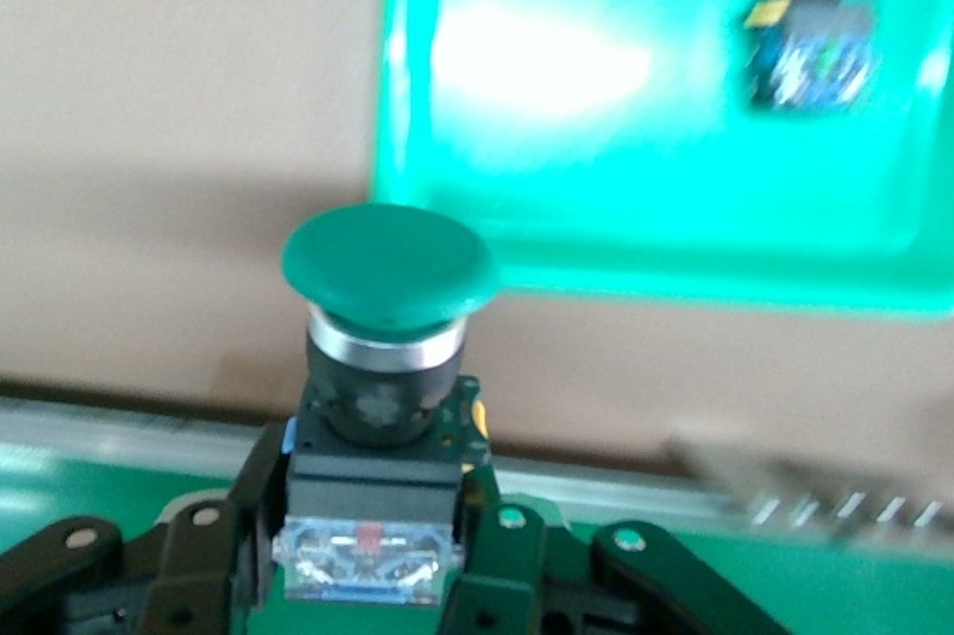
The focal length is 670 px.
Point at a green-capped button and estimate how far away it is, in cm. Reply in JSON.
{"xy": [395, 271], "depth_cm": 12.0}
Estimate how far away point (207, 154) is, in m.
0.280
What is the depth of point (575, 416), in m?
0.296
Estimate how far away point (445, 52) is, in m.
0.275
